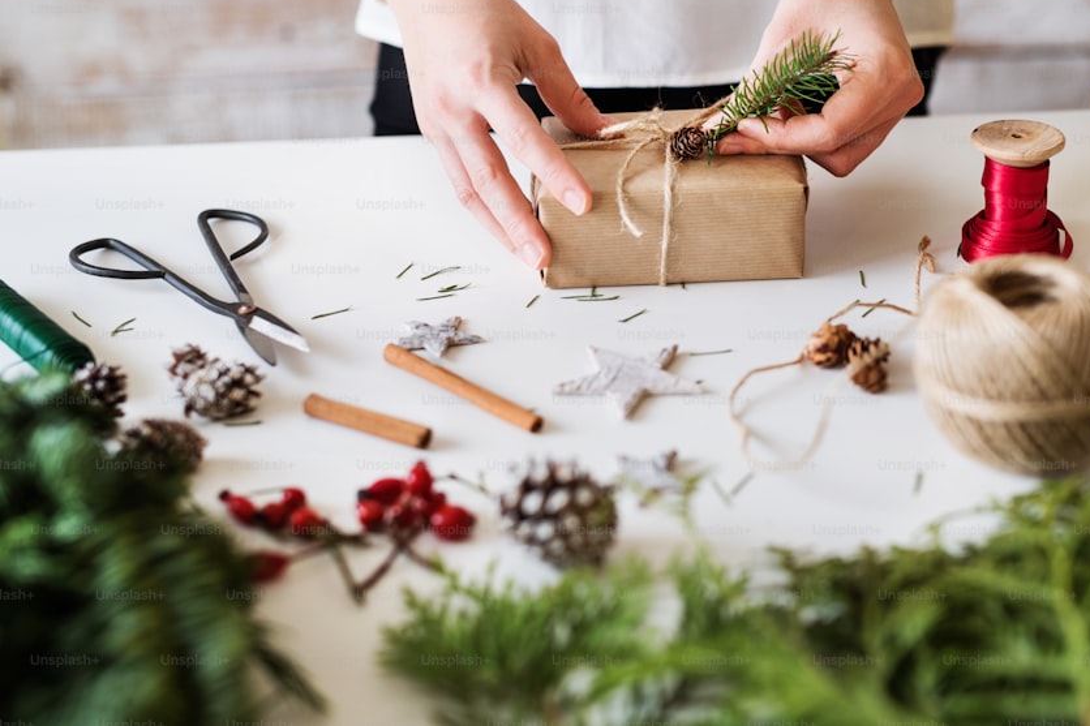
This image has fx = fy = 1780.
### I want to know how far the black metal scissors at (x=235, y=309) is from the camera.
96.0 cm.

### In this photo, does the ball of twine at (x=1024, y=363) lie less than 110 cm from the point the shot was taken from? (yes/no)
Yes.

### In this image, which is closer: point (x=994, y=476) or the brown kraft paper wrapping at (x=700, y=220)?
Point (x=994, y=476).

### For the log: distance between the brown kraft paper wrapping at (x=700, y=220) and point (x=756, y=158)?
5.3 cm.

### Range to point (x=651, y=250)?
99.0 cm.

